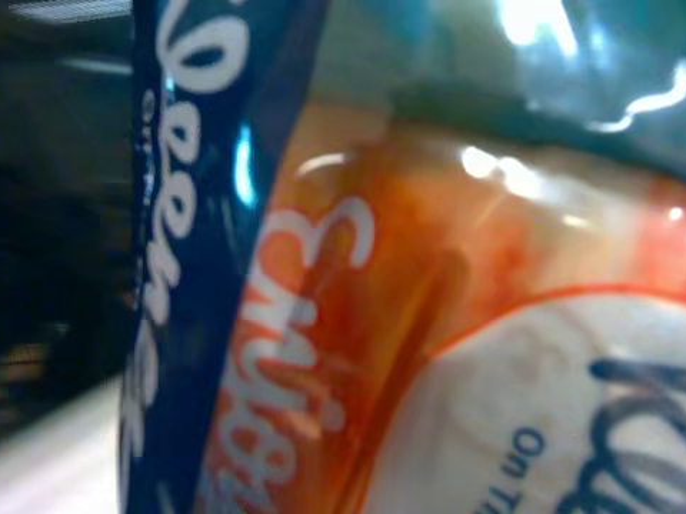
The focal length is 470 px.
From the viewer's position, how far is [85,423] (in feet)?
1.128

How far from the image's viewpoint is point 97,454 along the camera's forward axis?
328 mm

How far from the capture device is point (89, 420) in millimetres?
347

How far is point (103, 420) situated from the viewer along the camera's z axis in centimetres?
34.9

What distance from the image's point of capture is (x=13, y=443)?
327mm

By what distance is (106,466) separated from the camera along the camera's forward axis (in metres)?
0.325

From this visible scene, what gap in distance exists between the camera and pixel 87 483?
313mm

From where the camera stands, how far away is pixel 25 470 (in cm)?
31.0
